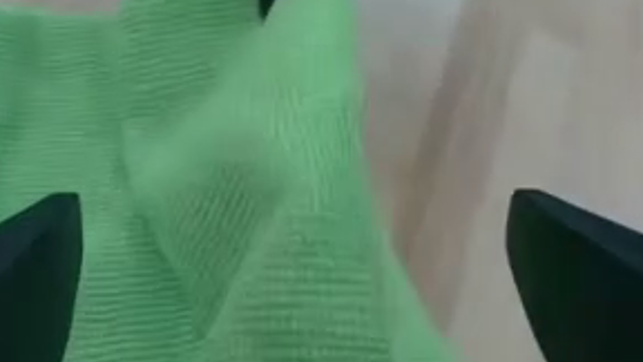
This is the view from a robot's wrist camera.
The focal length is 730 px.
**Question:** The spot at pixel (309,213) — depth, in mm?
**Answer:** Maybe 148 millimeters.

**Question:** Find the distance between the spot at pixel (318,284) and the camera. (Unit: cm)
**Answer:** Roughly 14.3 centimeters from the viewpoint.

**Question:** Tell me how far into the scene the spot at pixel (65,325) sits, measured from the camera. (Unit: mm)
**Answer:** I'd say 97 millimeters.

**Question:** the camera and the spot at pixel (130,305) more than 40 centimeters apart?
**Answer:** No.

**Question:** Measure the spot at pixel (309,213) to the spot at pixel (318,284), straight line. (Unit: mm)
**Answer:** It comes to 14 millimeters.

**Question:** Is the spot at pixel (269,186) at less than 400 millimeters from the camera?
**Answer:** Yes.

